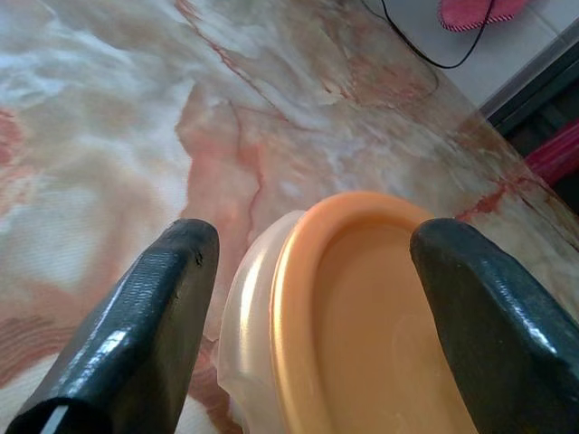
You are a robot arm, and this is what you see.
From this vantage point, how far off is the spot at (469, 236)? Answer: 3.4 inches
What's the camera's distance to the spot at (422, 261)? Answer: 3.8 inches
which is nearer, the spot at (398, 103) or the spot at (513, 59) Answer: The spot at (398, 103)
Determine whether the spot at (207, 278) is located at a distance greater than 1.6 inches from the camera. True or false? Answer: True
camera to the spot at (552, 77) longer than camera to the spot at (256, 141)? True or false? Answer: True
